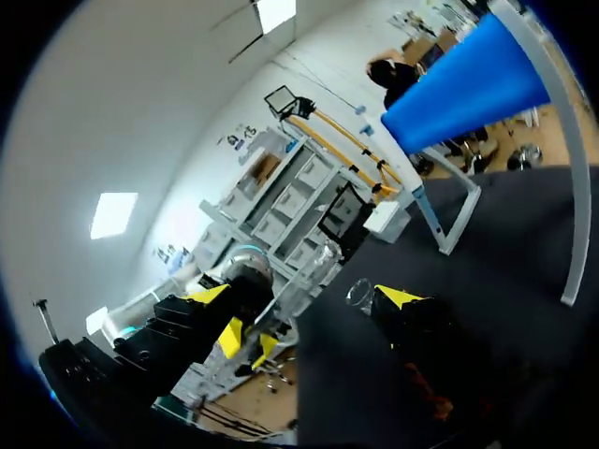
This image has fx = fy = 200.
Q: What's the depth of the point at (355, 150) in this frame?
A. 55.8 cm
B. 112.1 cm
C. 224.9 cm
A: C. 224.9 cm
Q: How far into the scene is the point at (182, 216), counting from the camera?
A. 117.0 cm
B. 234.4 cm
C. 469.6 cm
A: B. 234.4 cm
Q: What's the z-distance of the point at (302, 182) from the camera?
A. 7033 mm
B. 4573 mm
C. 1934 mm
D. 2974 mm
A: C. 1934 mm
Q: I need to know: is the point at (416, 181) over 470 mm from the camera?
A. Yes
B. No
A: B. No
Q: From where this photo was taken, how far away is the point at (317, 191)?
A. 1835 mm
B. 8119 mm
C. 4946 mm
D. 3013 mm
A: A. 1835 mm
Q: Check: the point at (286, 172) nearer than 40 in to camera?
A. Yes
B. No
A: B. No
